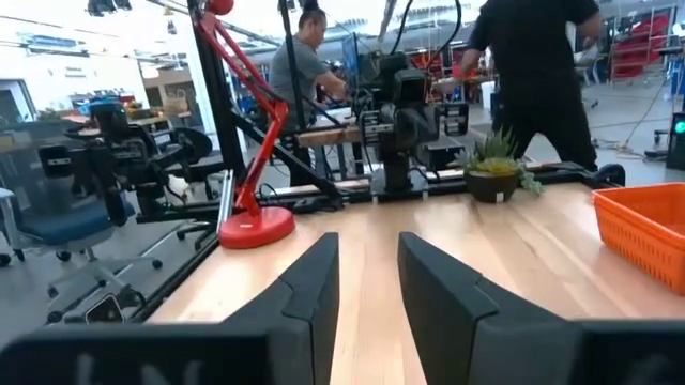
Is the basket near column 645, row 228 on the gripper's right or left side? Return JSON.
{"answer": "right"}
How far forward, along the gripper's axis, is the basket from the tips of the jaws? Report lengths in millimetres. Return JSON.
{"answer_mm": 248}
